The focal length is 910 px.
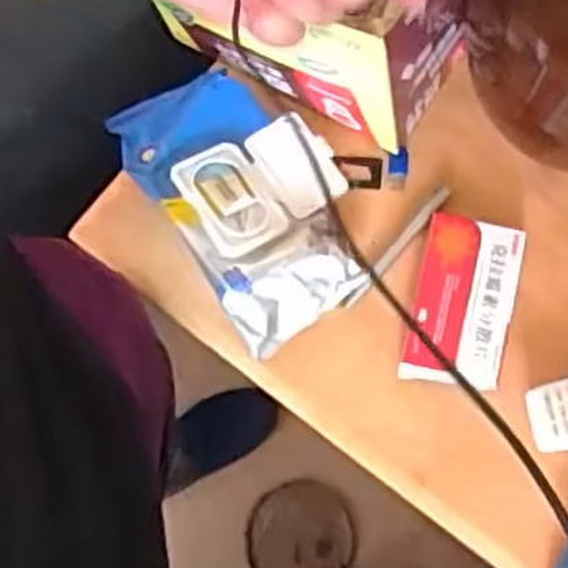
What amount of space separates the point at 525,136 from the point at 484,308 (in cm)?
13.6

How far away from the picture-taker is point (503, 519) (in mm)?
666

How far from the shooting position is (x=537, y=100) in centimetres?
63.3

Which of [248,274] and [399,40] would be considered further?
[248,274]

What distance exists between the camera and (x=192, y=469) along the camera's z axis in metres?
1.213

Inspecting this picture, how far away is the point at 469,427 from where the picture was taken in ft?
2.249

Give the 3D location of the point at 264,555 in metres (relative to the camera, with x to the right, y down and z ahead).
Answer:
(-0.022, 0.343, 1.201)

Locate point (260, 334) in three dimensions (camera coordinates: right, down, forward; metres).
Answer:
(-0.017, 0.037, 0.696)

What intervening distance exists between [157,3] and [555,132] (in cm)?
34.3

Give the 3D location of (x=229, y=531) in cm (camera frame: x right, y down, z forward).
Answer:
(-6.7, 31.4, 120.6)

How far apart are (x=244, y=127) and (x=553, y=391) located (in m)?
0.323

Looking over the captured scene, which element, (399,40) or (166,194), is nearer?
(399,40)

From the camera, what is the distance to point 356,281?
701mm

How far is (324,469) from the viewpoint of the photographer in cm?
122.2

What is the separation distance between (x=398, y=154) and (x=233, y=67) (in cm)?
16.1

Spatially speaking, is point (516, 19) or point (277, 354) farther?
point (277, 354)

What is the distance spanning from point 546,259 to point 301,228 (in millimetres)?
195

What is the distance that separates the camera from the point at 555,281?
70.1cm

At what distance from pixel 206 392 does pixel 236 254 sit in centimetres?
57.1

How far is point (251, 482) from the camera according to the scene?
1215 mm

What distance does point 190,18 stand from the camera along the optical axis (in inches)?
28.75
